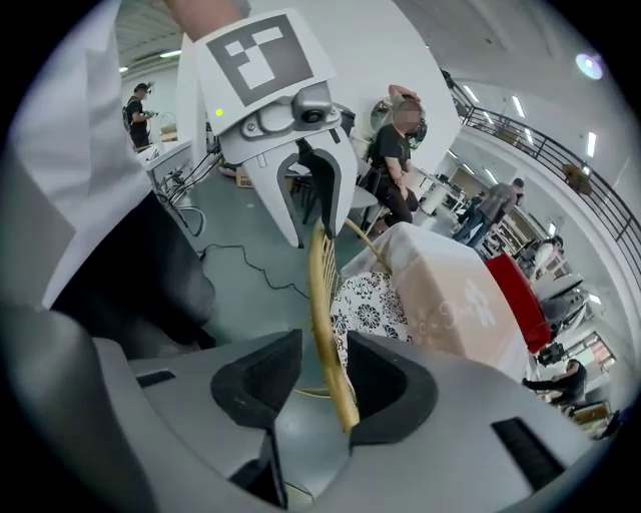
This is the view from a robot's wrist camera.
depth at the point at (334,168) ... 13 centimeters
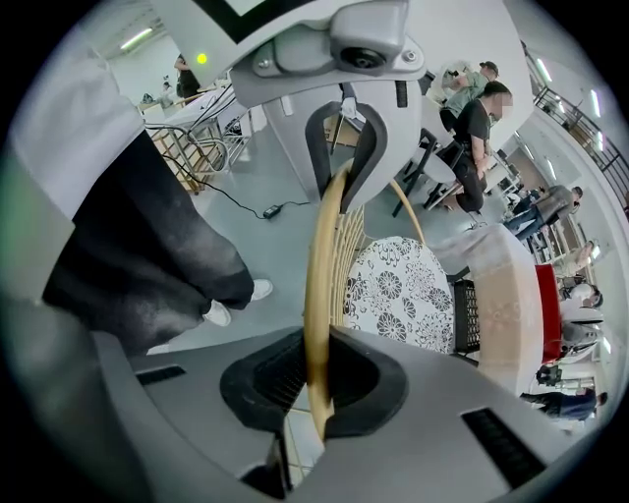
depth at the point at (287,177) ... 111 centimeters
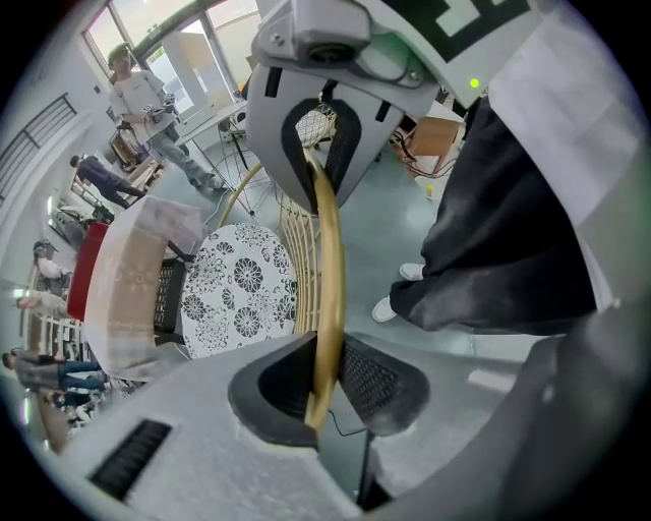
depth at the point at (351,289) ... 83 centimeters
